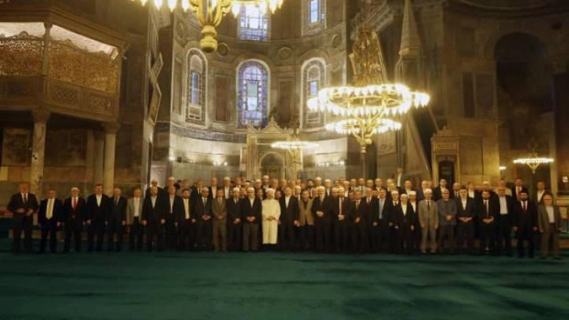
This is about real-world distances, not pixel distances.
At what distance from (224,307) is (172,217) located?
17.5ft

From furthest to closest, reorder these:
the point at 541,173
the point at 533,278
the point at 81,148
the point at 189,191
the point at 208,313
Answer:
the point at 541,173, the point at 81,148, the point at 189,191, the point at 533,278, the point at 208,313

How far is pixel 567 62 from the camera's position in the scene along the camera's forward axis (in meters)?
16.1

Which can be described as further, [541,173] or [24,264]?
[541,173]

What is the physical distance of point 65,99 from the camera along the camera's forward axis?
12133 mm

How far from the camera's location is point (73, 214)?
9.45 meters

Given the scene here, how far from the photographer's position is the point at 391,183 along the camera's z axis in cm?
1023

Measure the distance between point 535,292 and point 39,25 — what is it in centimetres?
1341

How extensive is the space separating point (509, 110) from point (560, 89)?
10.7 ft

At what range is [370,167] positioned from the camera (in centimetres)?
2069

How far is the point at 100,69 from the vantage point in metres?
13.2

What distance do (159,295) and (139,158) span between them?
34.7 feet

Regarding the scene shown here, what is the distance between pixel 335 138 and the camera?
2262cm

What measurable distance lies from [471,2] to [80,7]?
1355cm

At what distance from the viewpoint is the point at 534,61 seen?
60.0ft

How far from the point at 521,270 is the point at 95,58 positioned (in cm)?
1221

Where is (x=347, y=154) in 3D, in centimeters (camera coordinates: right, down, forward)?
(311, -25, 2164)

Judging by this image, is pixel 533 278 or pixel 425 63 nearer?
pixel 533 278

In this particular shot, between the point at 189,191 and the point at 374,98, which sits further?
the point at 374,98

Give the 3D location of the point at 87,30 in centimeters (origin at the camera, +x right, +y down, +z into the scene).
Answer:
(-565, -371, 1259)

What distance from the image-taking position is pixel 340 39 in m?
23.0

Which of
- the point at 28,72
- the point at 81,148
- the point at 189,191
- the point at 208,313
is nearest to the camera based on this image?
the point at 208,313

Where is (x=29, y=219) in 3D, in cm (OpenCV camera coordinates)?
(-537, 125, 925)
